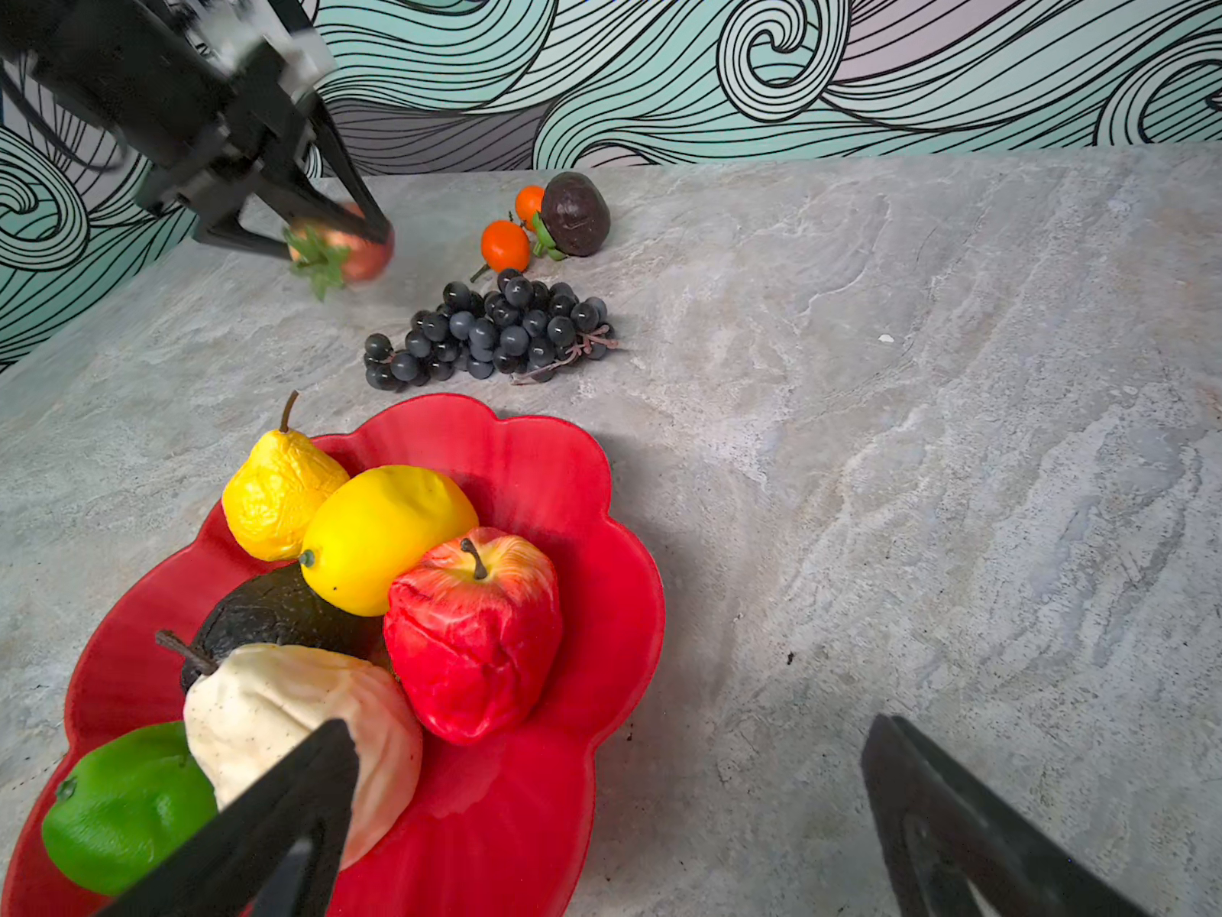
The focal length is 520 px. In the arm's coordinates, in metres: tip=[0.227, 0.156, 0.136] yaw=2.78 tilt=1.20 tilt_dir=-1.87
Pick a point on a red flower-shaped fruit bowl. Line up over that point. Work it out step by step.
Red flower-shaped fruit bowl: at (483, 848)
Spot straight below the gripper: (659, 843)
Gap right in the image ≈ -0.063 m
Gap up in the image ≈ -0.001 m
Image right, in the arm's axes = (cos(yaw), sin(yaw)) = (cos(2.78), sin(2.78)) = (-0.935, 0.354)
Image up, in the arm's axes = (-sin(yaw), cos(yaw)) = (-0.354, -0.935)
Move = gap right × image right + gap up × image up = -0.063 × (-0.935, 0.354) + (-0.001) × (-0.354, -0.935) = (0.059, -0.021) m
New position = tip + move = (0.227, 0.156) + (0.059, -0.021) = (0.286, 0.135) m
Length of the move = √(0.059² + (-0.021)²) = 0.063 m
Lined up before moving (within 0.02 m)? 0.063 ≥ 0.02, so no
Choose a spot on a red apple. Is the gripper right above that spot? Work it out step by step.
Red apple: at (473, 619)
Spot straight below the gripper: (659, 843)
Gap right in the image ≈ -0.055 m
Gap up in the image ≈ 0.054 m
Image right, in the arm's axes = (cos(yaw), sin(yaw)) = (cos(2.78), sin(2.78)) = (-0.935, 0.354)
Image up, in the arm's axes = (-sin(yaw), cos(yaw)) = (-0.354, -0.935)
Move = gap right × image right + gap up × image up = -0.055 × (-0.935, 0.354) + 0.054 × (-0.354, -0.935) = (0.032, -0.070) m
New position = tip + move = (0.227, 0.156) + (0.032, -0.070) = (0.259, 0.086) m
Length of the move = √(0.032² + (-0.070)²) = 0.077 m
Lined up (within 0.02 m)? 0.077 ≥ 0.02, so no
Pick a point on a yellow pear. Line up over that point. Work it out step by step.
Yellow pear: at (290, 475)
Spot straight below the gripper: (659, 843)
Gap right in the image ≈ -0.158 m
Gap up in the image ≈ 0.129 m
Image right, in the arm's axes = (cos(yaw), sin(yaw)) = (cos(2.78), sin(2.78)) = (-0.935, 0.354)
Image up, in the arm's axes = (-sin(yaw), cos(yaw)) = (-0.354, -0.935)
Move = gap right × image right + gap up × image up = -0.158 × (-0.935, 0.354) + 0.129 × (-0.354, -0.935) = (0.102, -0.177) m
New position = tip + move = (0.227, 0.156) + (0.102, -0.177) = (0.329, -0.021) m
Length of the move = √(0.102² + (-0.177)²) = 0.204 m
Lined up before moving (within 0.02 m)? 0.204 ≥ 0.02, so no
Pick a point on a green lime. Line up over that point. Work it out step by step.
Green lime: at (137, 797)
Spot straight below the gripper: (659, 843)
Gap right in the image ≈ -0.166 m
Gap up in the image ≈ 0.010 m
Image right, in the arm's axes = (cos(yaw), sin(yaw)) = (cos(2.78), sin(2.78)) = (-0.935, 0.354)
Image up, in the arm's axes = (-sin(yaw), cos(yaw)) = (-0.354, -0.935)
Move = gap right × image right + gap up × image up = -0.166 × (-0.935, 0.354) + 0.010 × (-0.354, -0.935) = (0.152, -0.068) m
New position = tip + move = (0.227, 0.156) + (0.152, -0.068) = (0.379, 0.088) m
Length of the move = √(0.152² + (-0.068)²) = 0.167 m
Lined up before moving (within 0.02 m)? 0.167 ≥ 0.02, so no
